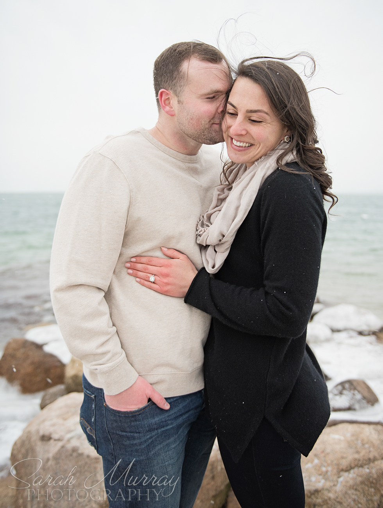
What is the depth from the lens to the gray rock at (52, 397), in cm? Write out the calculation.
Edge pixels: (40, 403), (65, 387)
Actual size parallel to the image plane ≈ 32.5 cm
Apparent size = √((65 − 40)² + (403 − 387)²) = 30 px
Focal length ≈ 330 px
Depth = focal length × actual size ÷ apparent size = 330 × 32.5 ÷ 30 = 357.5 cm
